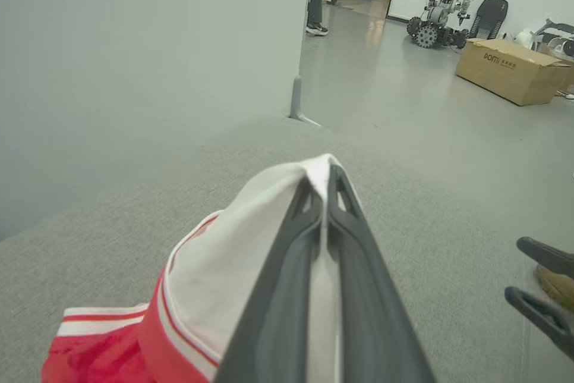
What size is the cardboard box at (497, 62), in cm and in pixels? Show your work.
Real size ≈ 73.9 cm
Edge pixels: (465, 47), (555, 91)
Size in the image = √((555 - 465)² + (91 - 47)²) = 100 px
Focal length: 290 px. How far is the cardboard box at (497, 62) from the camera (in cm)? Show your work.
Depth = focal length · real size / size in the image = 290 · 73.9 / 100 = 214.3 cm
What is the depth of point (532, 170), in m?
1.410
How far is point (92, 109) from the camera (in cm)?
56.8
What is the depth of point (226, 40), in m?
0.772
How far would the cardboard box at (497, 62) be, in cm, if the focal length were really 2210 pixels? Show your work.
Depth = focal length · real size / size in the image = 2210 · 73.9 / 100 = 1633.2 cm
